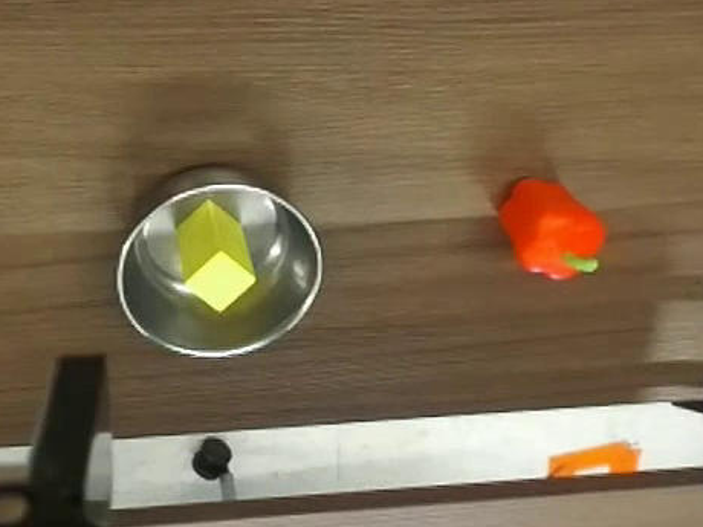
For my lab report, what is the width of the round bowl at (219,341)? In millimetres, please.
About 127 mm.

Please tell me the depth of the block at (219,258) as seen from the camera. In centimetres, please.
The camera is 64.9 cm from the block at (219,258).

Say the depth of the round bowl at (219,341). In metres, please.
I'd estimate 0.710 m.

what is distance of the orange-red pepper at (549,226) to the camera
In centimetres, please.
64.8 cm, roughly.

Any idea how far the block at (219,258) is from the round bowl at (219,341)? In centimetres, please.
It comes to 7.9 cm.

